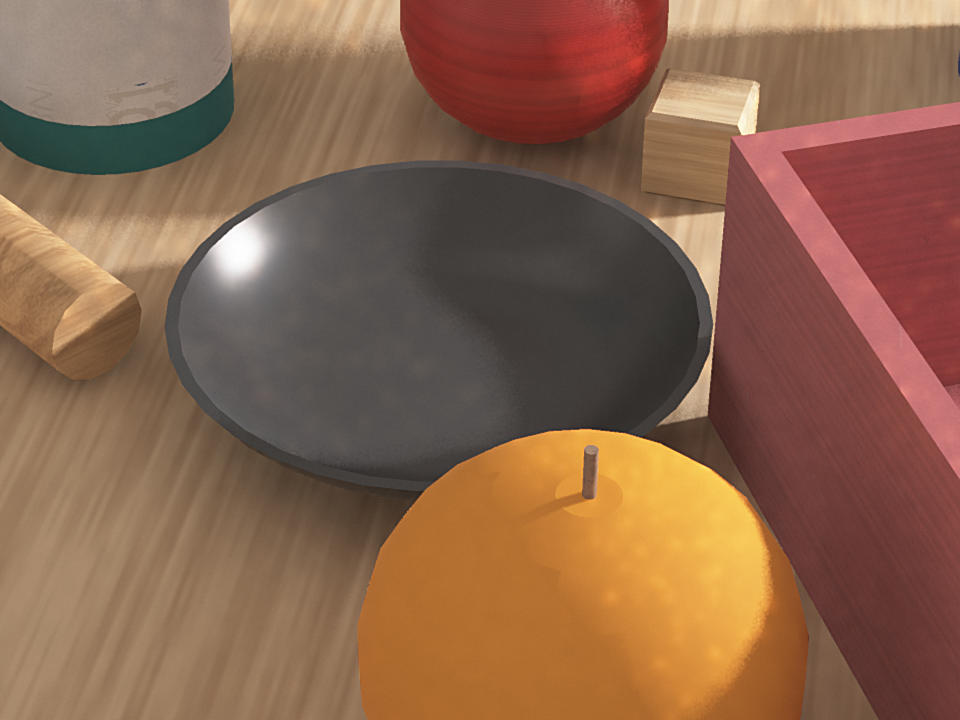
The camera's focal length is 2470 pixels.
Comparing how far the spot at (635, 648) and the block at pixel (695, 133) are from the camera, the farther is the block at pixel (695, 133).
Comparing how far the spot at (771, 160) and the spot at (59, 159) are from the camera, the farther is the spot at (59, 159).
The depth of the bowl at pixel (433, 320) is 58.0 cm.
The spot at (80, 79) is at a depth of 61.6 cm.
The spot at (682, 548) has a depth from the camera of 41.8 cm.
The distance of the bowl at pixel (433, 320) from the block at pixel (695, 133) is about 8.6 cm.
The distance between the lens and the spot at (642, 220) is 58.0 cm.
